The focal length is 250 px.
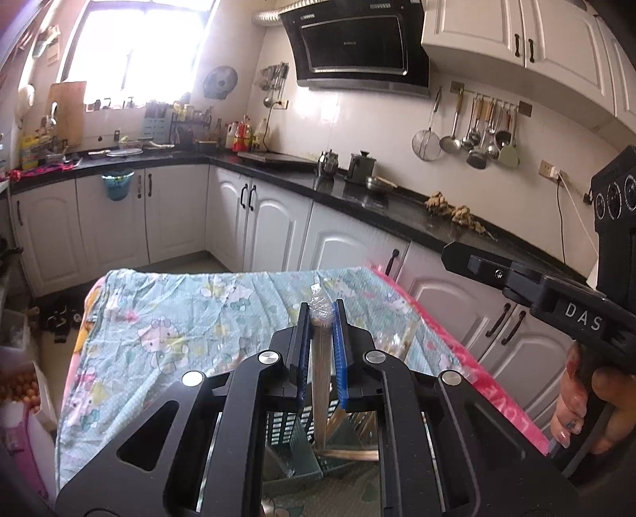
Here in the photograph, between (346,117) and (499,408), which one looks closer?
(499,408)

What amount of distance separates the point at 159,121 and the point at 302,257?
1475 mm

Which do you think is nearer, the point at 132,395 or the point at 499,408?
the point at 132,395

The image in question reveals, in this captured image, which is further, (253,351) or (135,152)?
(135,152)

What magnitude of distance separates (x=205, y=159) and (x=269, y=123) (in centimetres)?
68.3

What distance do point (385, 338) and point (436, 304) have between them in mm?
305

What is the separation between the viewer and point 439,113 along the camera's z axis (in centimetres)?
97.3

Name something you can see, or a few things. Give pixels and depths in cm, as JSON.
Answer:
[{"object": "dark green slotted utensil basket", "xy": [295, 442], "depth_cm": 21.4}, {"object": "light blue cartoon cloth", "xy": [167, 325], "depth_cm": 37.7}]

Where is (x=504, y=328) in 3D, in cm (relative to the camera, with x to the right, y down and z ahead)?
(55.5, 22.2, 54.9)

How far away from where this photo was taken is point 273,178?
0.98m

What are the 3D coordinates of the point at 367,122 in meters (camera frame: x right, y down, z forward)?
(0.283, -0.742, 1.233)

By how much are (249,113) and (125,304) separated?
190.1 centimetres

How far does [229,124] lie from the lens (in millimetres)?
1684

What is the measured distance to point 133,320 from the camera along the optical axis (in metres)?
0.36

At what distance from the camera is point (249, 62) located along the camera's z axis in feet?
5.14

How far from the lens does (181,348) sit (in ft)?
1.14

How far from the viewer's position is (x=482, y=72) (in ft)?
2.24

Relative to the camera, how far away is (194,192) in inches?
51.43
